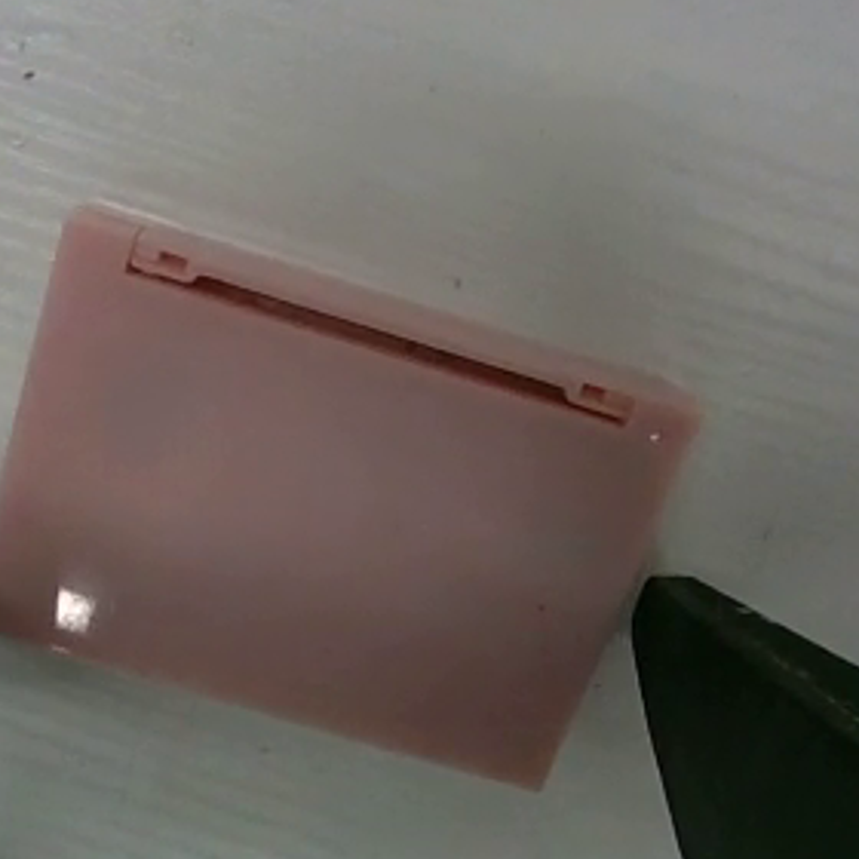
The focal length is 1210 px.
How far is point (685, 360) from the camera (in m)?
0.142
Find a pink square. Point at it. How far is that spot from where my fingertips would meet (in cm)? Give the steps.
Where the fingertips would meet: pixel (296, 600), depth ≈ 14.9 cm
Pink square: pixel (329, 504), depth ≈ 14.6 cm
Ahead = object depth - fingertip depth = 14.6 - 14.9 = -0.3 cm
Right of the fingertips ≈ 0.4 cm
Down from the fingertips ≈ -1.2 cm
Straight-line distance = √(ahead² + right² + down²) = √((-0.3)² + 0.4² + (-1.2)²) = 1.3 cm
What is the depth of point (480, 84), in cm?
13.3
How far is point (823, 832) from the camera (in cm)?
9.5
